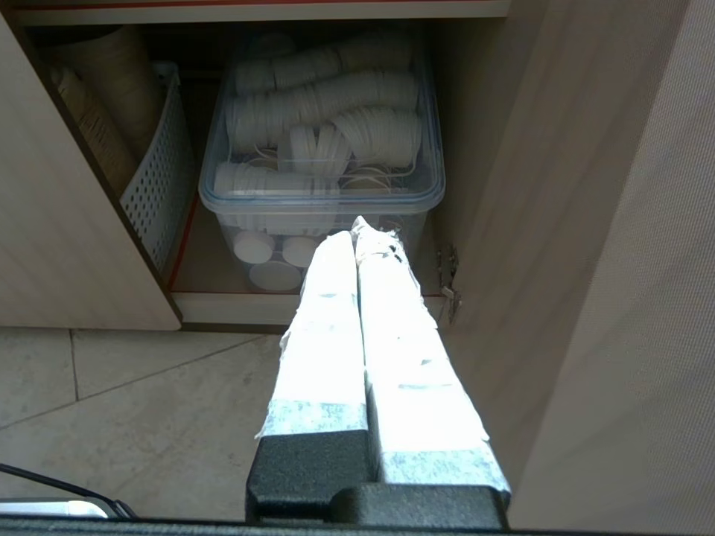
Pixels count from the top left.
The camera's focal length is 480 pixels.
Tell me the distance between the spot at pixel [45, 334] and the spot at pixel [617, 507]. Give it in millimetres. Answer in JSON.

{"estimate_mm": 849}

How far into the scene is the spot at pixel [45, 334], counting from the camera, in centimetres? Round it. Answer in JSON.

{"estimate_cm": 78}

